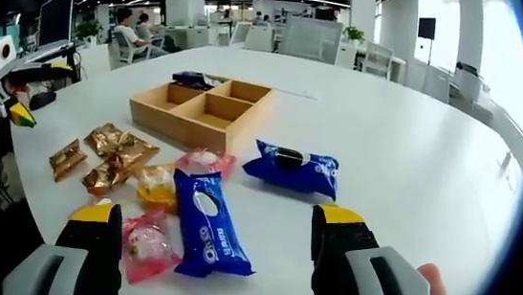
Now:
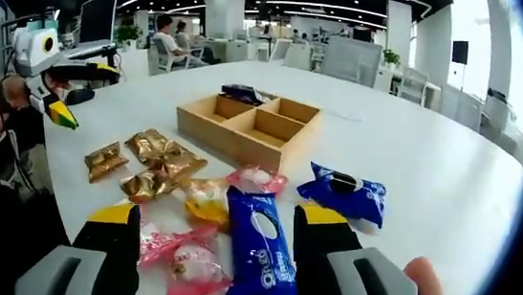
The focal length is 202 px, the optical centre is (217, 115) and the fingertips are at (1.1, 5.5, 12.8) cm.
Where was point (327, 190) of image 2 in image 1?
[272, 166]
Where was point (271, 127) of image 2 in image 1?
[221, 110]
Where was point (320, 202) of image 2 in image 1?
[268, 179]
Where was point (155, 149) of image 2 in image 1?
[110, 142]
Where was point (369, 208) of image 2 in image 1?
[319, 181]
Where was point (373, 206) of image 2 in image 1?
[323, 179]
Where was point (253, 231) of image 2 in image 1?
[195, 209]
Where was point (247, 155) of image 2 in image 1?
[195, 139]
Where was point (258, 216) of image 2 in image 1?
[200, 196]
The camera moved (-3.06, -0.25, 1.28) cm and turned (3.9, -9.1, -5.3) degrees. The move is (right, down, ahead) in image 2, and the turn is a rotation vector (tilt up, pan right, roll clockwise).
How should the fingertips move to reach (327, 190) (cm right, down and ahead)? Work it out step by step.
Same point in image 1: (272, 166)
Lens distortion: too large to triangulate
Depth by eye ≈ 18.4 cm
Right of the camera ≈ 11.9 cm
Down from the camera ≈ 8.1 cm
Offset = (right, down, depth) - fingertips = (11.9, 8.1, 18.4) - (1.1, 5.5, 12.8) = (10.8, 2.6, 5.6) cm
Would closing now pinch that exact spot? no
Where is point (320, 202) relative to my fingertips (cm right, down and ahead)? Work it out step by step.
Same point in image 1: (268, 179)
Lens distortion: too large to triangulate
Depth by eye ≈ 19.1 cm
Right of the camera ≈ 11.7 cm
Down from the camera ≈ 9.9 cm
Offset = (right, down, depth) - fingertips = (11.7, 9.9, 19.1) - (1.1, 5.5, 12.8) = (10.6, 4.4, 6.3) cm
Would closing now pinch that exact spot? no
